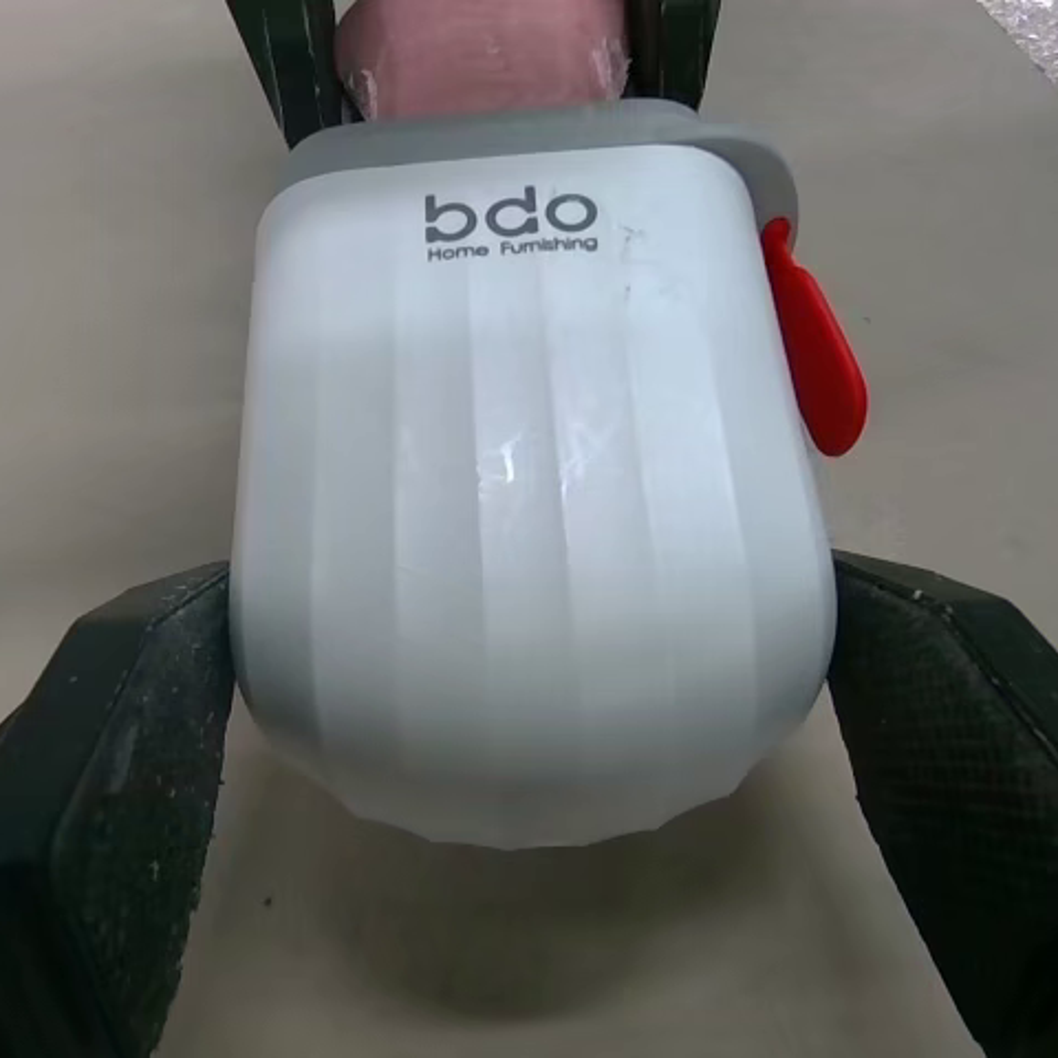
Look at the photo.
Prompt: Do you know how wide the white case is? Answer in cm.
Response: 5.6 cm

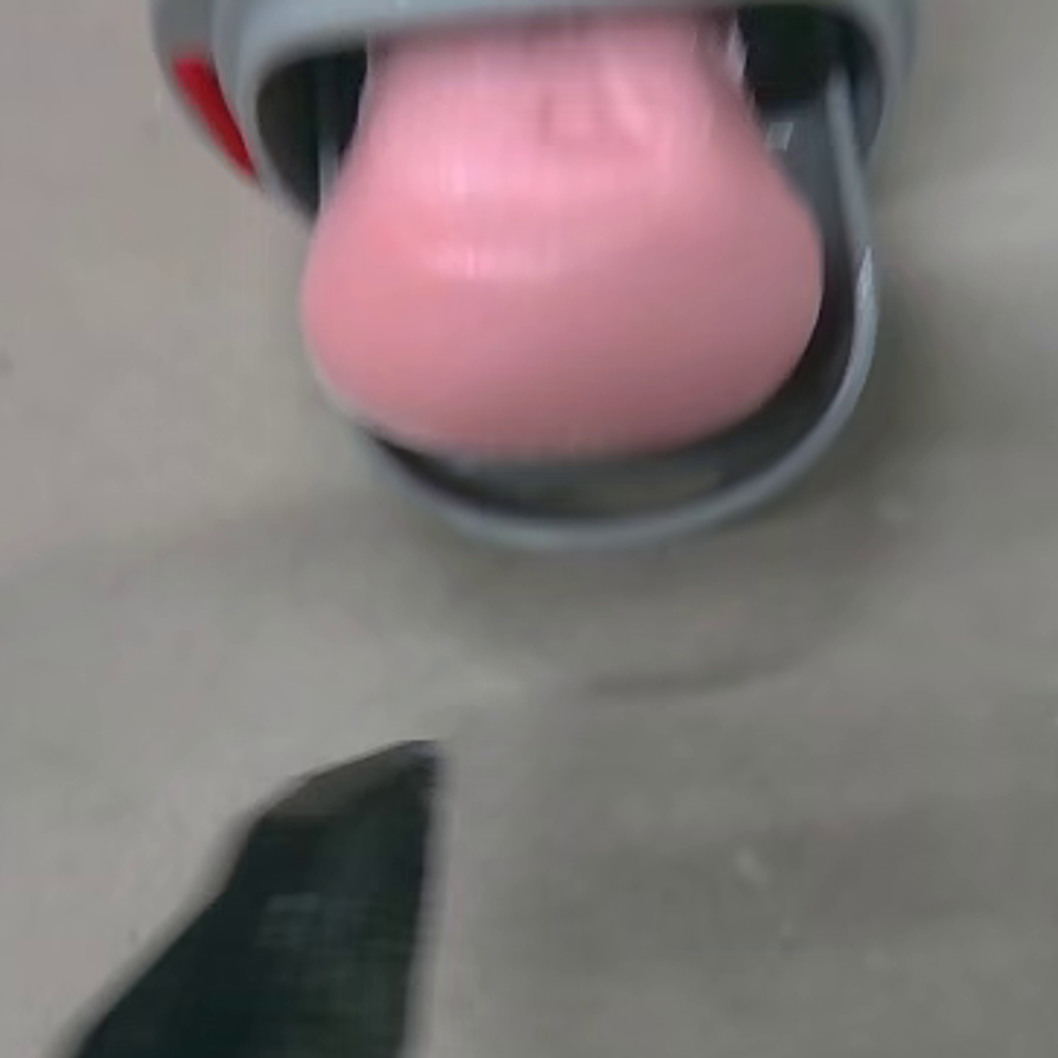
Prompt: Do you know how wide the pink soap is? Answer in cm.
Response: 4.3 cm

